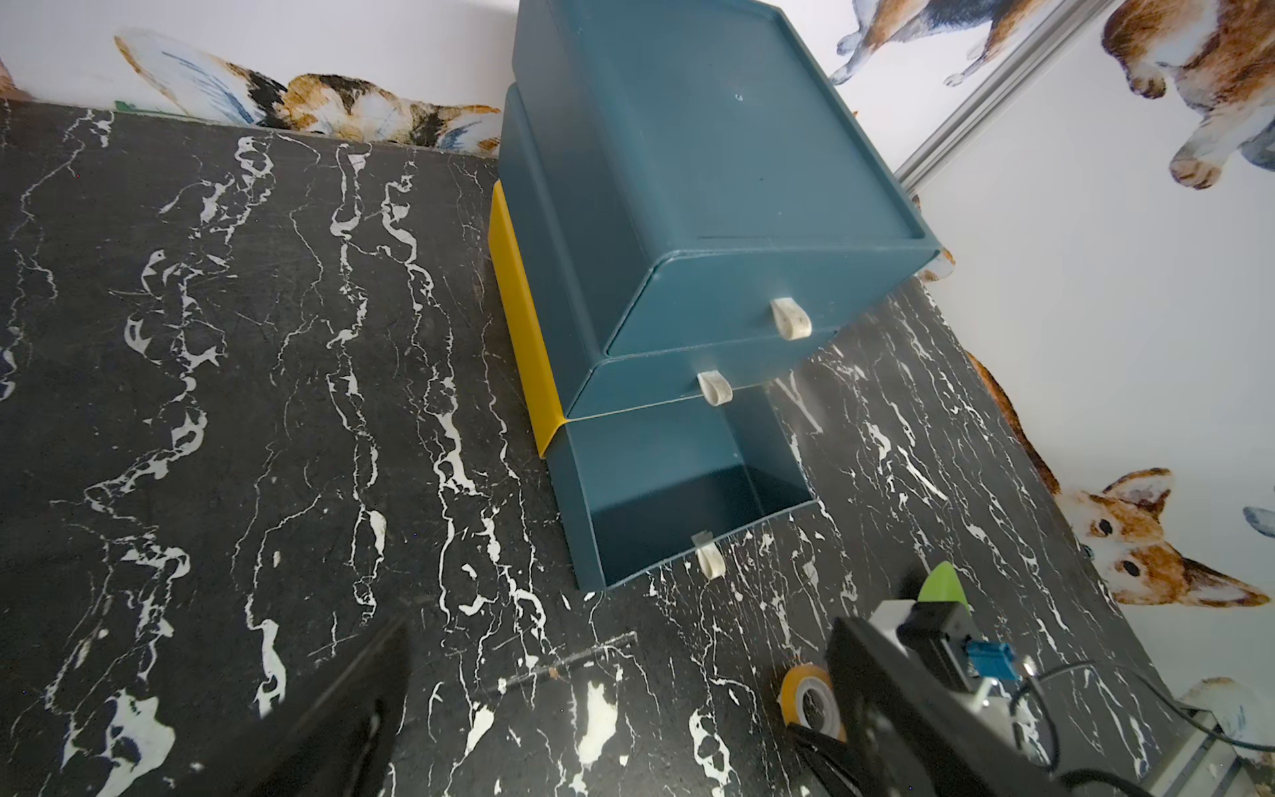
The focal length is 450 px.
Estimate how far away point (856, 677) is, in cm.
9.3
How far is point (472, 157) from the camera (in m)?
0.454
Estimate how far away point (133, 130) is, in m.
0.341
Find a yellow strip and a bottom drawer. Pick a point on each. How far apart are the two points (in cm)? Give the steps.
Yellow strip: pixel (511, 277), depth ≈ 34.5 cm
Bottom drawer: pixel (670, 471), depth ≈ 38.0 cm
Gap in the image plane ≈ 19.3 cm
Depth gap = 38.0 - 34.5 = 3.5 cm
Distance = sqrt(gap in the image plane^2 + depth gap^2) = sqrt(19.3^2 + 3.5^2) = 19.6 cm
